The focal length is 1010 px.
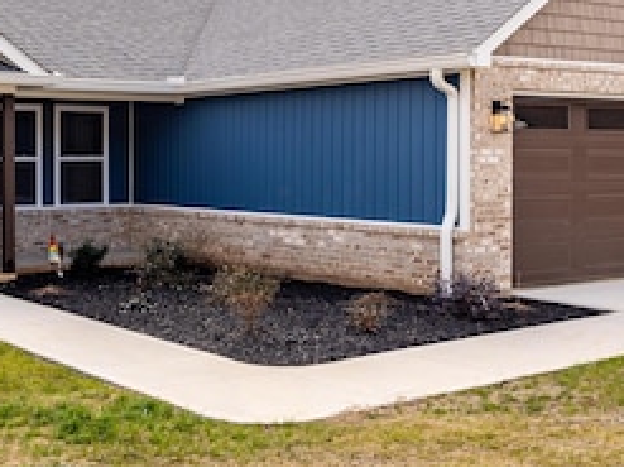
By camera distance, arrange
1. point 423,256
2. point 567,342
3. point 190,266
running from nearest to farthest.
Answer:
point 567,342
point 423,256
point 190,266

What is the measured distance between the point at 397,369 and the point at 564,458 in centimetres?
263

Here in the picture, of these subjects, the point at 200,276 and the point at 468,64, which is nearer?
the point at 468,64

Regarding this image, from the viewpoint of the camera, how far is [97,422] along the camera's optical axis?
6.91 meters

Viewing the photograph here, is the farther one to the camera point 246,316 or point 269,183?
point 269,183

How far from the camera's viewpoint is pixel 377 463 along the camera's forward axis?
628 cm

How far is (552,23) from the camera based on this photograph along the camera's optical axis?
1331 centimetres

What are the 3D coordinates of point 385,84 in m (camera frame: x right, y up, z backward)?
(0.90, 1.91, -13.21)

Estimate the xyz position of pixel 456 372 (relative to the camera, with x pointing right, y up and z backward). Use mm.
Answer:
(1181, -1176, -8981)

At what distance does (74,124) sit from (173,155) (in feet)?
5.65

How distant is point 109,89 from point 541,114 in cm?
611

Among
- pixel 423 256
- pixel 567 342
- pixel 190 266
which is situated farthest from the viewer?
pixel 190 266

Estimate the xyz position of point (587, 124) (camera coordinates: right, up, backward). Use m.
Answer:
(3.59, 1.46, -14.30)

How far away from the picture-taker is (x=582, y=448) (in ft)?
22.3

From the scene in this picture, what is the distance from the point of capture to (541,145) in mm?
13712

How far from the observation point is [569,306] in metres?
12.4

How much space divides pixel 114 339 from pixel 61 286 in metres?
3.58

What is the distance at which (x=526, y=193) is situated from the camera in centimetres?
1355

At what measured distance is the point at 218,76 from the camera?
49.8 feet

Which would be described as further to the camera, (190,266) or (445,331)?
(190,266)

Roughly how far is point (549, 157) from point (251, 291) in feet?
16.3

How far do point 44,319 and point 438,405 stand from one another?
484cm

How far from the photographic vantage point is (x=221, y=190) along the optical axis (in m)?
15.6
